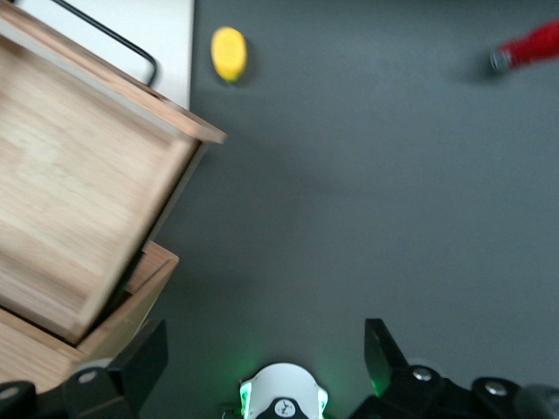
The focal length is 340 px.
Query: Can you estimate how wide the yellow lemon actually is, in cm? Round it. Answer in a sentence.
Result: I'd say 6 cm.
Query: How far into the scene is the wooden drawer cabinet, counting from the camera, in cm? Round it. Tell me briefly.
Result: About 34 cm from the camera.
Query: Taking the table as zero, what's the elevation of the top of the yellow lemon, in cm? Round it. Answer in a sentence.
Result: Its top is 3 cm up.
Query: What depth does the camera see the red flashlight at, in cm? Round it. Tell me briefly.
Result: Maybe 46 cm.
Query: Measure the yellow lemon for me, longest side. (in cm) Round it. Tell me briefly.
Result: Approximately 9 cm.
